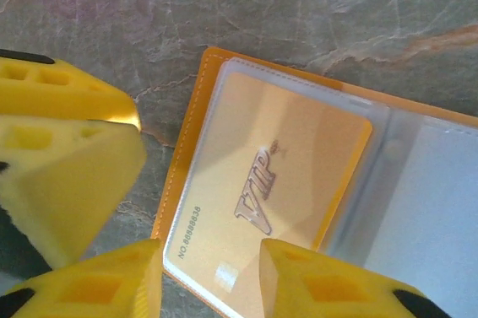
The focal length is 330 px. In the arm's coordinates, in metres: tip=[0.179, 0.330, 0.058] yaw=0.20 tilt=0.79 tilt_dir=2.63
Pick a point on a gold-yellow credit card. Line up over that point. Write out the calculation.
Gold-yellow credit card: at (275, 159)
Spot straight below the gripper: (268, 229)
Offset right in the image ≈ 0.003 m
Offset up in the image ≈ 0.026 m
Image right, in the arm's axes = (cos(yaw), sin(yaw)) = (cos(0.20), sin(0.20)) = (0.980, 0.199)
Image up, in the arm's axes = (-sin(yaw), cos(yaw)) = (-0.199, 0.980)
Move = offset right * image right + offset up * image up = 0.003 * (0.980, 0.199) + 0.026 * (-0.199, 0.980) = (-0.002, 0.026) m
New position = tip + move = (0.179, 0.330) + (-0.002, 0.026) = (0.177, 0.356) m
Distance to move = sqrt((-0.002)^2 + 0.026^2) = 0.026 m
Lined up to begin with (within 0.02 m)? 0.026 >= 0.02, so no
